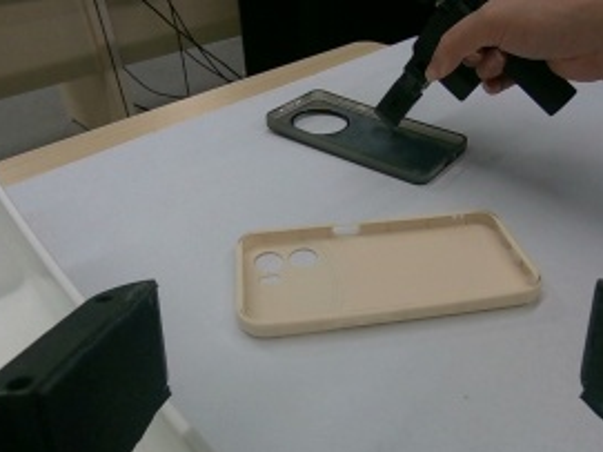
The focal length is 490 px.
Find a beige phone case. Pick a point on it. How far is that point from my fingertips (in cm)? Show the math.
Where the fingertips would meet: pixel (376, 299), depth: about 11.4 cm
Beige phone case: pixel (328, 277), depth: about 28.6 cm
Forward = object depth - fingertip depth = 28.6 - 11.4 = 17.2 cm
Right of the fingertips: about -1.4 cm
Down from the fingertips: about -0.2 cm
Distance = sqrt(forward^2 + right^2 + down^2) = sqrt(17.2^2 + (-1.4)^2 + (-0.2)^2) = 17.3 cm
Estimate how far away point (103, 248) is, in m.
0.308
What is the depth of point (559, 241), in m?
0.315
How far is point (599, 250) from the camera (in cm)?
30.8
